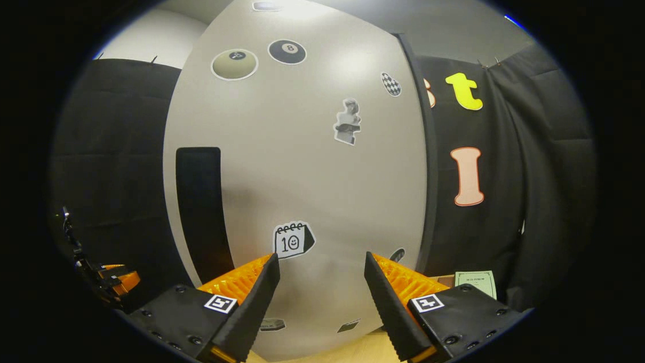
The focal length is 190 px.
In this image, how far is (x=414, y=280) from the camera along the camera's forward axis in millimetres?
88

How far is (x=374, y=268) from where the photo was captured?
0.116 m

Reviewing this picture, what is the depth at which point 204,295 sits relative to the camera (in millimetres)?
60

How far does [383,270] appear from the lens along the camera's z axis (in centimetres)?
11.1

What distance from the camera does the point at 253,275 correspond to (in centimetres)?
10.3

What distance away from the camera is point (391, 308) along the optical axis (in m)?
0.068

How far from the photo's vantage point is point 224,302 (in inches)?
2.33

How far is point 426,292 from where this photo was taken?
7.3 centimetres

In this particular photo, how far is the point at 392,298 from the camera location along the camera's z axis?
0.073 m
